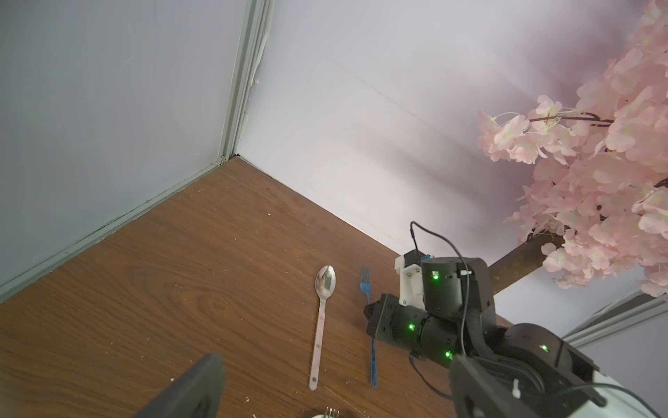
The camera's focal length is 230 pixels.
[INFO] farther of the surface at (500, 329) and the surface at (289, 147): The surface at (289, 147)
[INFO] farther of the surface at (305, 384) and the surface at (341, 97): The surface at (341, 97)
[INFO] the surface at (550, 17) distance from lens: 16.9 in
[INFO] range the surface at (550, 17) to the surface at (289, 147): 22.6 in
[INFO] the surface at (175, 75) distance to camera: 15.1 in
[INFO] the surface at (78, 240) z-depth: 13.5 in
